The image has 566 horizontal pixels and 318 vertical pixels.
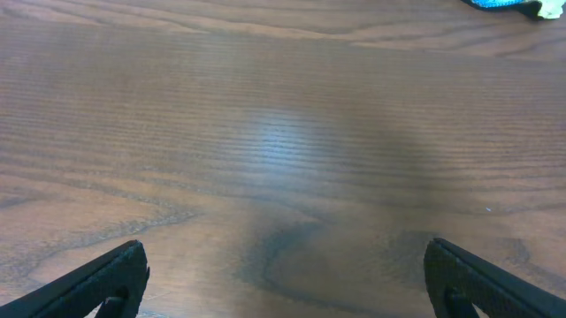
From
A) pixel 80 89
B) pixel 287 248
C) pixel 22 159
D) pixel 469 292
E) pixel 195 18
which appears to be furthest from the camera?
pixel 195 18

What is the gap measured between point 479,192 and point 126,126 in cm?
26.7

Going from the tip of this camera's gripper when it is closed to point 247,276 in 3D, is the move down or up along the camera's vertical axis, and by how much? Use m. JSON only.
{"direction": "down", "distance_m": 0.037}

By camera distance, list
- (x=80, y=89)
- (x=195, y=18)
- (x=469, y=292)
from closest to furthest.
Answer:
(x=469, y=292) < (x=80, y=89) < (x=195, y=18)

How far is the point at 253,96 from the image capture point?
24.0cm

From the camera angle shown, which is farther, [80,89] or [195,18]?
[195,18]

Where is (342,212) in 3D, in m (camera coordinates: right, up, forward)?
(0.042, -0.037, 0.193)

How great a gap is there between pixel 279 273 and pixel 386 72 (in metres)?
0.195

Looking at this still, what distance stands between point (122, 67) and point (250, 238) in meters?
0.191

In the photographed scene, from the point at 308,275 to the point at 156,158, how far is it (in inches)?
5.25

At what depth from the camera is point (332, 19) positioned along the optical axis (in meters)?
0.293

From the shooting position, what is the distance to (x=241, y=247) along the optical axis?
0.590 feet

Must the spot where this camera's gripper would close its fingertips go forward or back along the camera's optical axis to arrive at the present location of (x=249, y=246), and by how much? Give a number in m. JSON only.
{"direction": "forward", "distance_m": 0.085}

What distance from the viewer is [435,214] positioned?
0.194 metres

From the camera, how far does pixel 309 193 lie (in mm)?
199

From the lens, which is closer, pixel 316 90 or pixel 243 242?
pixel 243 242

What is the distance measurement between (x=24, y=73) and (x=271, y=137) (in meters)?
0.222

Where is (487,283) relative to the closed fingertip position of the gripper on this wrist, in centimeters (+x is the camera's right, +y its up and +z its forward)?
(4.9, 0.5, -2.8)

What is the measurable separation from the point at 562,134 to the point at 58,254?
1.236 feet

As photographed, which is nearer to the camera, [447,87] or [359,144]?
[359,144]

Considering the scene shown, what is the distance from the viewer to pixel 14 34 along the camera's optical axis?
0.875ft

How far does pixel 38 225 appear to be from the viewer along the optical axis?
18.2 centimetres

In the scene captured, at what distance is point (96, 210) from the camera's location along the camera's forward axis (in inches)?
7.42

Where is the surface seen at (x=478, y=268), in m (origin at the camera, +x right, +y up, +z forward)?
(0.050, -0.028, 0.072)

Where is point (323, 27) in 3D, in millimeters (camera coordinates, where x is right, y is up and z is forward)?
(43, 130, 286)

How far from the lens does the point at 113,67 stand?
0.251m

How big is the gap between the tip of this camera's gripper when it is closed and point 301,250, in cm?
8.9
